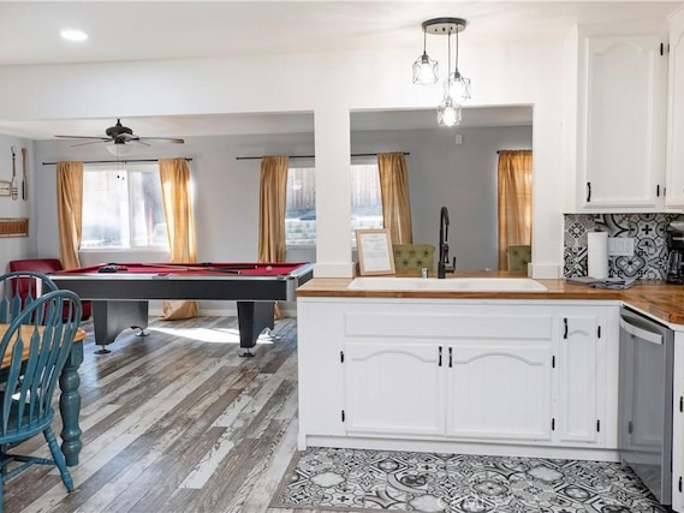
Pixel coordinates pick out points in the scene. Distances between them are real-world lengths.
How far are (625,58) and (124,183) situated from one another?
651 cm

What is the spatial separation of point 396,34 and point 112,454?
2794mm

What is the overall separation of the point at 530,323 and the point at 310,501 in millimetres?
1366

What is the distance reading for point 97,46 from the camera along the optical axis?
3482 mm

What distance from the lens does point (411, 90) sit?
11.7 feet

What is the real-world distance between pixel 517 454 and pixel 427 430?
489 millimetres

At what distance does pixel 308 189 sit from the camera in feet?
25.2

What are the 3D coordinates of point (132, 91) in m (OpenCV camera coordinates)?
(-1.37, -1.08, 3.82)

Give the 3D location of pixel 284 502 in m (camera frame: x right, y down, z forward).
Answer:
(-0.26, 1.10, 2.63)

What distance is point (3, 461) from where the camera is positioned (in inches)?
108

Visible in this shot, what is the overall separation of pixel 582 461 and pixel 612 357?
0.57 metres

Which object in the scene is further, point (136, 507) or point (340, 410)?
point (340, 410)

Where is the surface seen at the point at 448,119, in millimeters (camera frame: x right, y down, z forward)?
(558, -715, 3091)

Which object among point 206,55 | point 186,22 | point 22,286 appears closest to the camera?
point 186,22

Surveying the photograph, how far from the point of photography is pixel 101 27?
3.16 m

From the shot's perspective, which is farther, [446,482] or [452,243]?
[452,243]

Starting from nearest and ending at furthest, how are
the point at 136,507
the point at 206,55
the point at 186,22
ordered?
the point at 136,507 → the point at 186,22 → the point at 206,55

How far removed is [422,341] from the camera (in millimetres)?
3048

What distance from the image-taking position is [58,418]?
147 inches

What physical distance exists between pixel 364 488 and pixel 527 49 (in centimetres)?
260

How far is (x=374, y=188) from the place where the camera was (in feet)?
24.5

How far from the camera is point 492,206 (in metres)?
7.25

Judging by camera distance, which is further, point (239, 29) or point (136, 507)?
point (239, 29)
